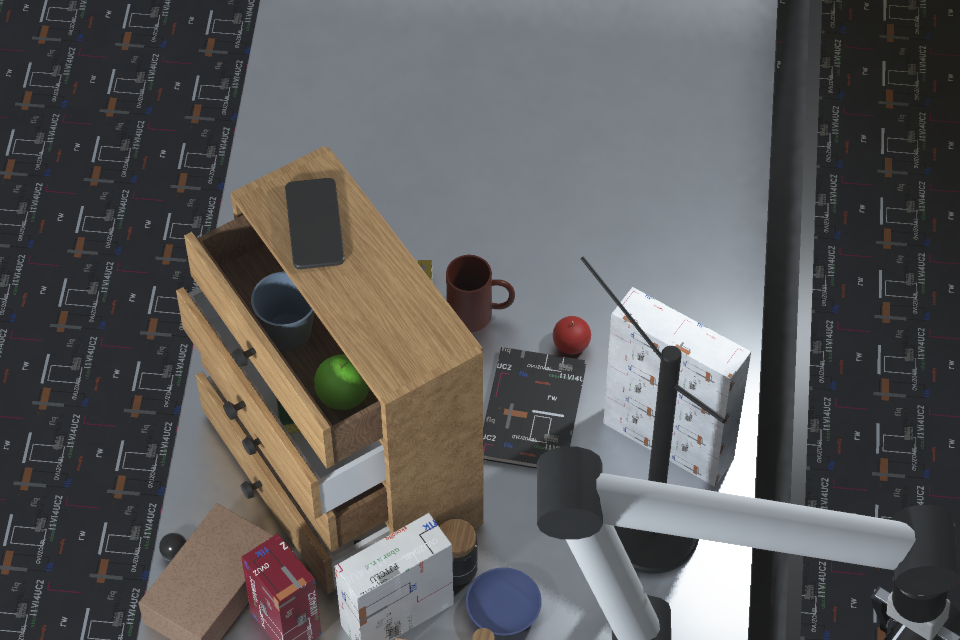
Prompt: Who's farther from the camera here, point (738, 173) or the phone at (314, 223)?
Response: Point (738, 173) is further away.

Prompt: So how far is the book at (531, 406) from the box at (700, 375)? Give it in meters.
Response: Approximately 0.4 meters.

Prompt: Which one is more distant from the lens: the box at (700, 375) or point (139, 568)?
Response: It would be point (139, 568).

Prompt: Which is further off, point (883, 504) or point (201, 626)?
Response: It would be point (883, 504).

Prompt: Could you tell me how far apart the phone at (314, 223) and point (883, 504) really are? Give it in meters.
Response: I get 1.7 meters.

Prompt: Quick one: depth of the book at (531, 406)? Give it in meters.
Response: It's about 3.9 meters away.

